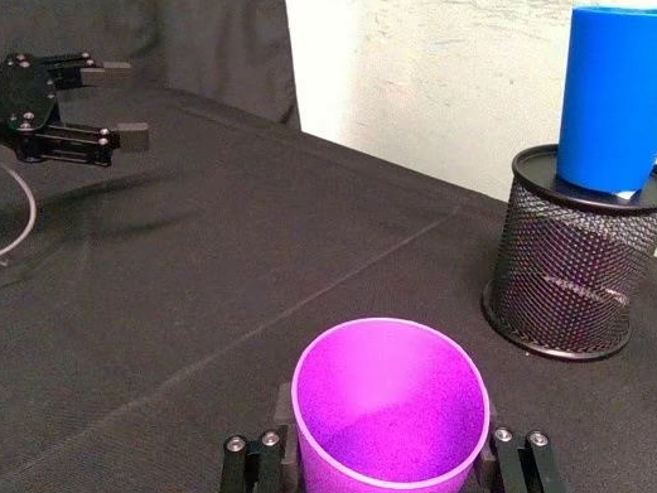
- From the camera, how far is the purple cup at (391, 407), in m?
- Maybe 0.166 meters.
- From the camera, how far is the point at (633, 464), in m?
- Maybe 0.217 meters.
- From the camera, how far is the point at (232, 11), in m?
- Maybe 0.820 meters.
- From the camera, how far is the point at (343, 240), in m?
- Maybe 0.393 meters.
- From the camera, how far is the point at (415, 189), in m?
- Maybe 0.474 meters.
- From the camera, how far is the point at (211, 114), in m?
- Maybe 0.686 meters.
